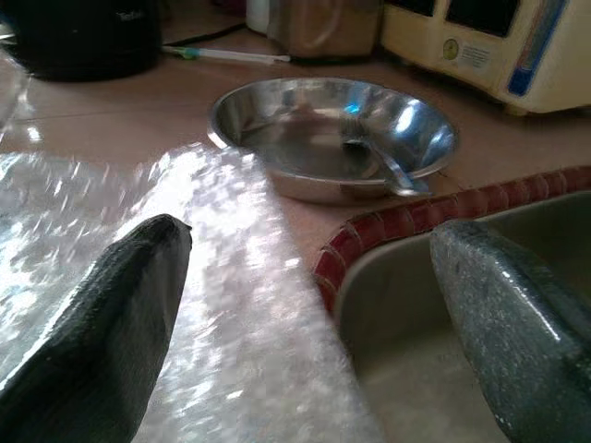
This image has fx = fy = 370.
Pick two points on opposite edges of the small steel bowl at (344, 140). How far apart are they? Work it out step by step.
Physical size ~ 15.1 cm
Endpoints: (212, 140), (457, 140)
Size in the image = 457 - 212 = 245 px
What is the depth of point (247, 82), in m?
0.384
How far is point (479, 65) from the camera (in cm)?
31.9
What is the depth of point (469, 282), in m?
0.079
